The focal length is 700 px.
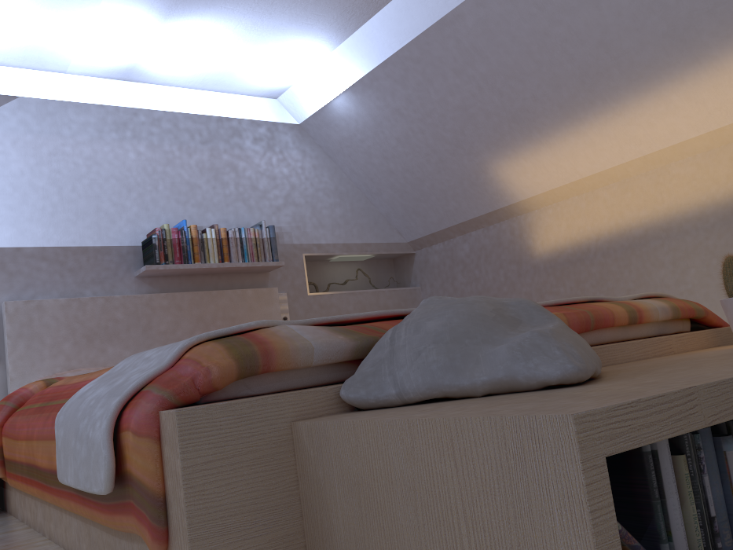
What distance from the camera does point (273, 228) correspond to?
180 inches

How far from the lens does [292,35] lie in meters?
4.14

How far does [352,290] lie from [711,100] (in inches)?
114

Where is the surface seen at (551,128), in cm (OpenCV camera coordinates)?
(105, -83, 397)

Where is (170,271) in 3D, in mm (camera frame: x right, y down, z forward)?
(-1185, -21, 4187)

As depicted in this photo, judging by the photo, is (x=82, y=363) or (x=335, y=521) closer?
(x=335, y=521)

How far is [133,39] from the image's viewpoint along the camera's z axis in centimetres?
392

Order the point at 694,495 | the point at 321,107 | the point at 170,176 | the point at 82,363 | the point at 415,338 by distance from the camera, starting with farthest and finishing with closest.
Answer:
the point at 321,107 > the point at 170,176 > the point at 82,363 > the point at 415,338 > the point at 694,495

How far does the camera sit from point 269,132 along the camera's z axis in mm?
4949

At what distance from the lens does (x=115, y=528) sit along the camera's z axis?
1383 millimetres

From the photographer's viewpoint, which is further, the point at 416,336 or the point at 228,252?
the point at 228,252

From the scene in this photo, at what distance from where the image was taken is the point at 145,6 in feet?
11.8

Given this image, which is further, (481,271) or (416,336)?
(481,271)

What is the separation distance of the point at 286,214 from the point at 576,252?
77.6 inches

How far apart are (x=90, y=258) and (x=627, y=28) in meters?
3.15

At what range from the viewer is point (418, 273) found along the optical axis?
216 inches

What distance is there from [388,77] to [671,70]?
5.43 feet

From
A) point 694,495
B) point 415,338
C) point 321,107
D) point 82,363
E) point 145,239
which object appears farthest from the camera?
point 321,107

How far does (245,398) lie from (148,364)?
11.8 inches

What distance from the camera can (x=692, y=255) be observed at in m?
3.66

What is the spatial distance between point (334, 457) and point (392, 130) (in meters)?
3.72

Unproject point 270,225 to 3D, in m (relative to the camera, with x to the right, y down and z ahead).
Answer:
(-0.63, -0.32, 4.57)

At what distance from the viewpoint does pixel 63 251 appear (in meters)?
4.00
